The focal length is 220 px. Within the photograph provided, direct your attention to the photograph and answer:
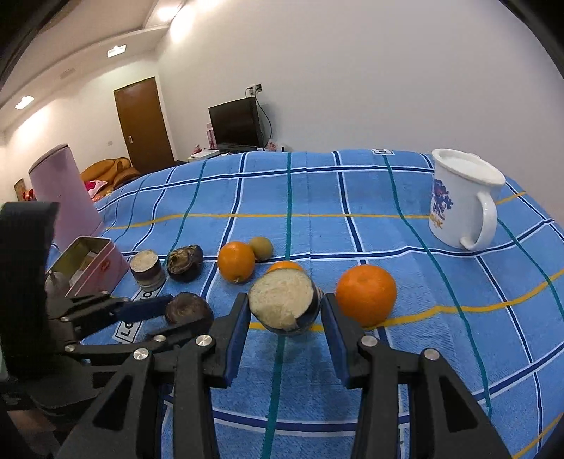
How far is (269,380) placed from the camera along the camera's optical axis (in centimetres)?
12.5

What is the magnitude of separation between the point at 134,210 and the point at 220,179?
192mm

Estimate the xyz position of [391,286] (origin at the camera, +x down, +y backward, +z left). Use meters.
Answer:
(0.031, -0.140, -0.077)

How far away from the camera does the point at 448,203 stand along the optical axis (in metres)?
0.182

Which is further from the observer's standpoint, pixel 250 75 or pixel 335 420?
pixel 250 75

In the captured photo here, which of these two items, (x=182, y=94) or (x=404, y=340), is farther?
(x=182, y=94)

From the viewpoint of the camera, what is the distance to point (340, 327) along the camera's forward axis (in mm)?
87

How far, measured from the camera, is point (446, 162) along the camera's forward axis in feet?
0.555

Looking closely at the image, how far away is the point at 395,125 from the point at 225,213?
110.7 cm

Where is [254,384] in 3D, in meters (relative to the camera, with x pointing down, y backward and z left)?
(0.096, -0.123, 0.020)

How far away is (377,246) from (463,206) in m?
0.108

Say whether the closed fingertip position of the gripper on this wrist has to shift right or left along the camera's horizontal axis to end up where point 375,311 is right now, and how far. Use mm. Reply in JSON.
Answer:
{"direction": "right", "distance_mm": 62}

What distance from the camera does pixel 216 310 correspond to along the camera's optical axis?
0.178m

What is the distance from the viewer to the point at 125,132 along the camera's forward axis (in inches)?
111.54

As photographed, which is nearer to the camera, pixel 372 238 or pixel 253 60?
pixel 372 238

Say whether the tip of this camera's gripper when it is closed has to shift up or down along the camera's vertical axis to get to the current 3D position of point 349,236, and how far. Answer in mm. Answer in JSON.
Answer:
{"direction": "up", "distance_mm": 44}

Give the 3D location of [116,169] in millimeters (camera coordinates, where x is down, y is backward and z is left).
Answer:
(-1235, -2653, 2805)

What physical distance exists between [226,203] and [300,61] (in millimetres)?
1397

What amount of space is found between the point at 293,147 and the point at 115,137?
11.890ft

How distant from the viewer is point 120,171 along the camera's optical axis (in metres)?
2.697

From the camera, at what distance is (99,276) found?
184 mm

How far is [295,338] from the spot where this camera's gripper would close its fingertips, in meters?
0.041

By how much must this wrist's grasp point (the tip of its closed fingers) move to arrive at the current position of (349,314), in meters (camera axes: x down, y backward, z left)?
(0.014, -0.016, -0.045)

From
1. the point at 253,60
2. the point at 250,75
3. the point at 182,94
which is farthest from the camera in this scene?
the point at 182,94

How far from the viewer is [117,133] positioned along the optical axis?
2726 mm

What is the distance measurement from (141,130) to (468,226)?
182.69 inches

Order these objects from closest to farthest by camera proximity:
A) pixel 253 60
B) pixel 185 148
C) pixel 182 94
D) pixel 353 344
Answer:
1. pixel 353 344
2. pixel 253 60
3. pixel 182 94
4. pixel 185 148
